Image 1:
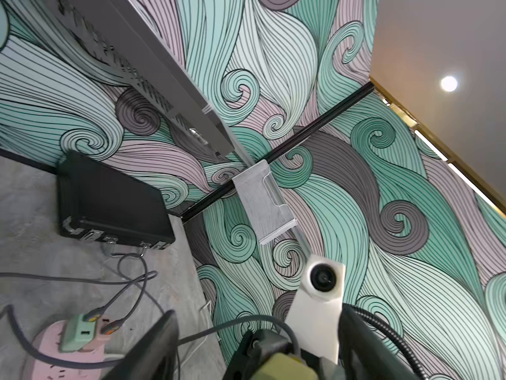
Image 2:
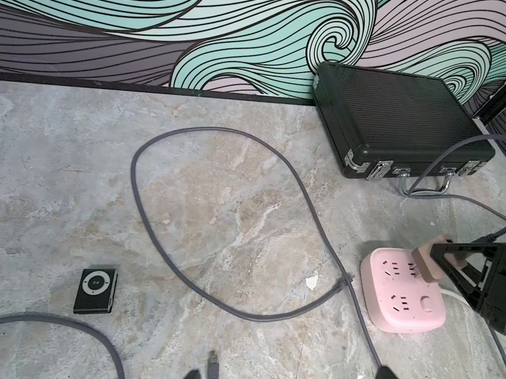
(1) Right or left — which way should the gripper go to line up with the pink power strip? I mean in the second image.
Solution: Right.
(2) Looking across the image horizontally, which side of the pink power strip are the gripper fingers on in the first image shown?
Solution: Right.
